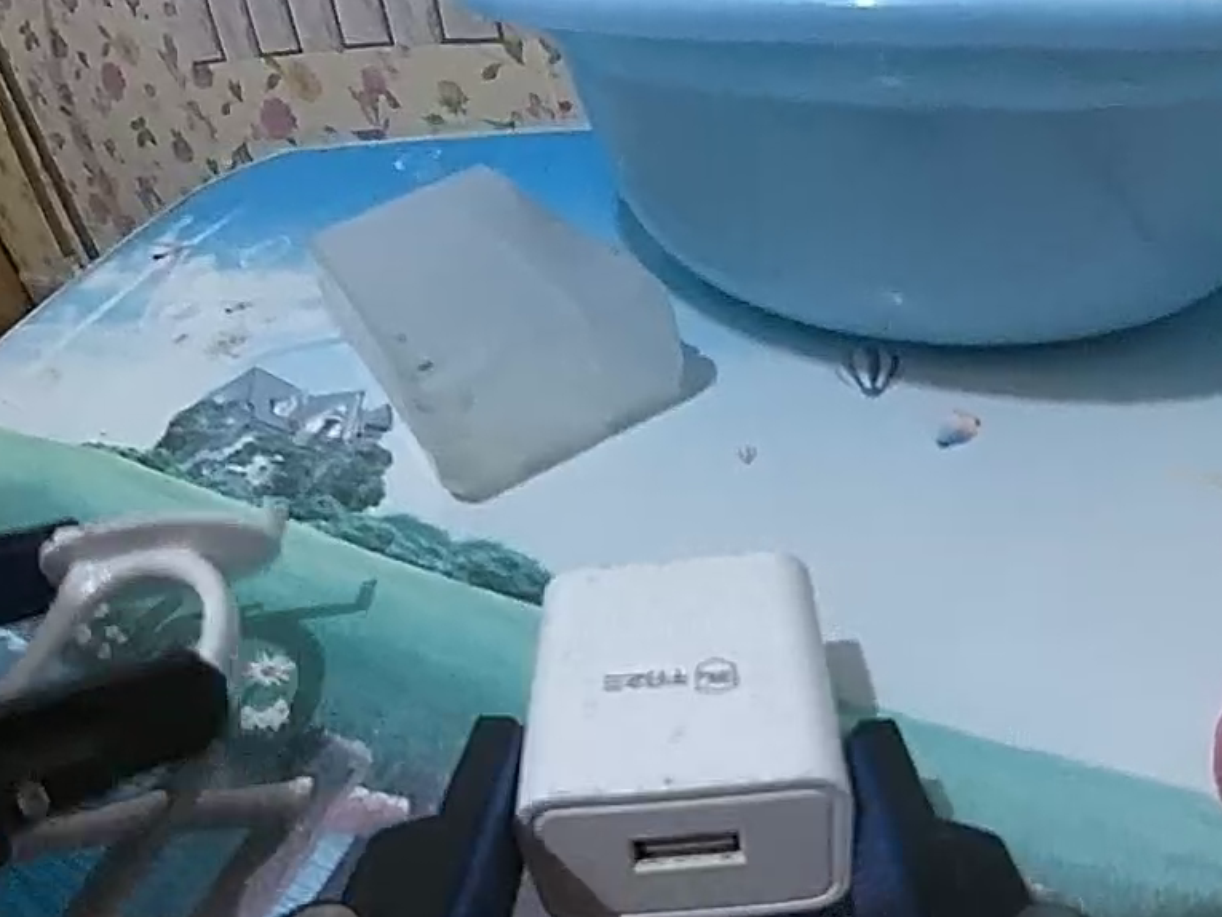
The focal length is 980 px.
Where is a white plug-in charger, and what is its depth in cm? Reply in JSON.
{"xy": [684, 775], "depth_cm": 10.4}
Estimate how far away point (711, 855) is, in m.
0.108
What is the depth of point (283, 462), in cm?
23.1
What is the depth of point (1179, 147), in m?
0.162
